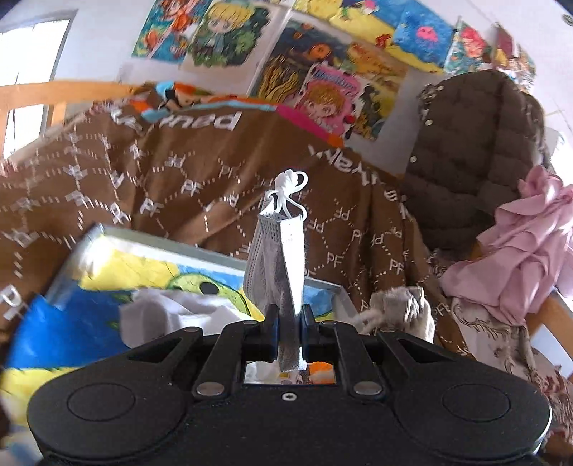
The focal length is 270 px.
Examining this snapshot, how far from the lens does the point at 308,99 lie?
902mm

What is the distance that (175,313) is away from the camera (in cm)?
22.1

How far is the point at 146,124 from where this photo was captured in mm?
563

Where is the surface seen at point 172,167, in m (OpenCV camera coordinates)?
(-0.205, -0.139, 0.423)

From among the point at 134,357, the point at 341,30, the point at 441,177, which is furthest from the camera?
the point at 341,30

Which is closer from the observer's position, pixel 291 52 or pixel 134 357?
pixel 134 357

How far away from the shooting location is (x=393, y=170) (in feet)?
3.456

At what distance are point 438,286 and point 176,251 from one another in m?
0.517

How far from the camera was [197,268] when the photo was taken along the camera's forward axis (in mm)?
326

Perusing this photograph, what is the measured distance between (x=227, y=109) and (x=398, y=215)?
472 mm

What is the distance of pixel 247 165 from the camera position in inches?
18.65

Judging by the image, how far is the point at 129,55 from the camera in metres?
0.741

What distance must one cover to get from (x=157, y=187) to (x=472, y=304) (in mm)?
628

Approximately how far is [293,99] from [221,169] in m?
0.623

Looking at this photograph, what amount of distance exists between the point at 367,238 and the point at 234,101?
466 mm

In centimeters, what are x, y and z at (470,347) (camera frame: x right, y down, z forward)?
(31.5, 17.5, 36.6)

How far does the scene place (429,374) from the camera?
0.061m

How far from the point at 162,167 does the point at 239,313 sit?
0.981 ft

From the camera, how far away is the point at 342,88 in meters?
0.884

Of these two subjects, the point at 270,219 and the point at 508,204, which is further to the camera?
the point at 508,204

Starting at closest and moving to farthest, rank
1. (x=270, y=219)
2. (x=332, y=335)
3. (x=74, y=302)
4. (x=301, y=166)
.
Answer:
(x=332, y=335) < (x=270, y=219) < (x=74, y=302) < (x=301, y=166)

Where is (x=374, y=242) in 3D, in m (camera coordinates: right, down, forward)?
(0.159, -0.009, 0.492)

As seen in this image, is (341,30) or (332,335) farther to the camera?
(341,30)
